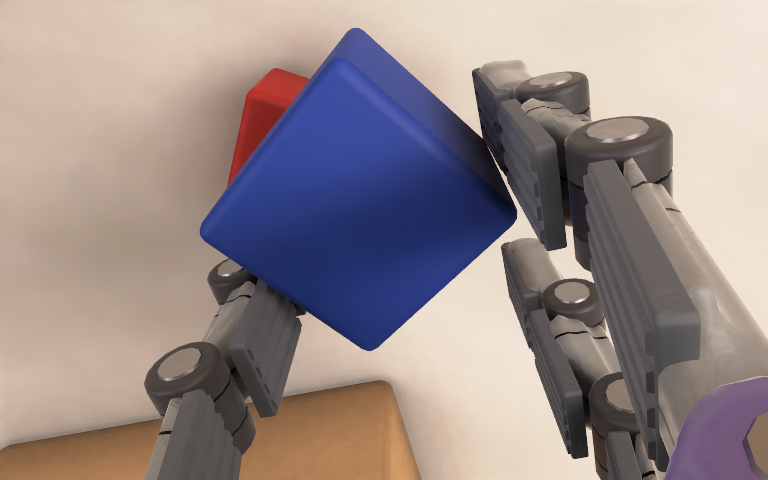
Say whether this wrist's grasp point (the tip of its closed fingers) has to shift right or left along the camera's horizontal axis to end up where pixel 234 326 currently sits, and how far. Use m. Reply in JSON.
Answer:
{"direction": "left", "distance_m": 0.037}

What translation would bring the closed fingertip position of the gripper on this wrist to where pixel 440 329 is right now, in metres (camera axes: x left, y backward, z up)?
(-0.022, -0.108, -0.041)

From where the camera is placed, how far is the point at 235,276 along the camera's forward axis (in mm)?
130

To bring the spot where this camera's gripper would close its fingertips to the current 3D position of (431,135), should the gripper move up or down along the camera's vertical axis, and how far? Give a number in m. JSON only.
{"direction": "up", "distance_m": 0.022}

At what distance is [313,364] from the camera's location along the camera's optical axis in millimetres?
267

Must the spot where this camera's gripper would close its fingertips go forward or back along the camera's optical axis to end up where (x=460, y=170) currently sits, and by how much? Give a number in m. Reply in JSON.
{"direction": "back", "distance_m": 0.040}

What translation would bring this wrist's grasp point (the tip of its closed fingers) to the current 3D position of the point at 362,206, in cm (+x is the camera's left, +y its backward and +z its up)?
(0.9, 3.6, 0.8)

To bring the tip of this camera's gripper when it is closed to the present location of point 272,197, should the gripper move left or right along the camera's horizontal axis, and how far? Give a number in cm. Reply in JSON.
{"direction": "left", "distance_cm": 2.7}

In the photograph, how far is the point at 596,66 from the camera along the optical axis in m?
0.198

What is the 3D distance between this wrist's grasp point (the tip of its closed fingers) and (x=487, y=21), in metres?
0.096

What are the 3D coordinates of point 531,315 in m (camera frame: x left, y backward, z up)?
(-0.037, -0.135, -0.019)

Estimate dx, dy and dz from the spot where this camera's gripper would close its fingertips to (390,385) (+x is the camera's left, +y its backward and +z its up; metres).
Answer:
(0.002, -0.121, -0.070)

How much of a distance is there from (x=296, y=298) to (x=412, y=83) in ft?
0.195

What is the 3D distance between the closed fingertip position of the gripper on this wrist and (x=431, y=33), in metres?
0.089

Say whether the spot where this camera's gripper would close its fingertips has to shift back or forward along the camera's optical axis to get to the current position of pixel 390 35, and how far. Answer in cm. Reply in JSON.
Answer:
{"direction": "forward", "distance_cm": 4.7}

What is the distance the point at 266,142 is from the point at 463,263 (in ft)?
0.158

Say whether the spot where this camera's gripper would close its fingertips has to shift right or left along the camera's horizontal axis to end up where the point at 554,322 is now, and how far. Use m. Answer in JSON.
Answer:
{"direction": "right", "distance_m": 0.036}

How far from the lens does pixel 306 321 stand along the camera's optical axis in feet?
0.835

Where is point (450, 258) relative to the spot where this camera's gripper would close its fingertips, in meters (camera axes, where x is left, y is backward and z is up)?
(-0.009, 0.031, -0.003)

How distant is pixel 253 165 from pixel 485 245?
0.051m
